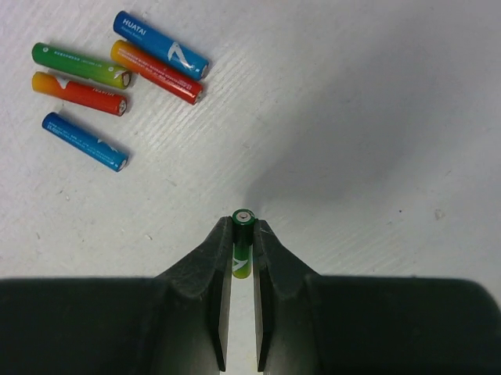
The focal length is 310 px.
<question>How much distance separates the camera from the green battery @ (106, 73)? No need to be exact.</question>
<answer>14cm</answer>
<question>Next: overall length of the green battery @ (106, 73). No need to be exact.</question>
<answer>5cm</answer>
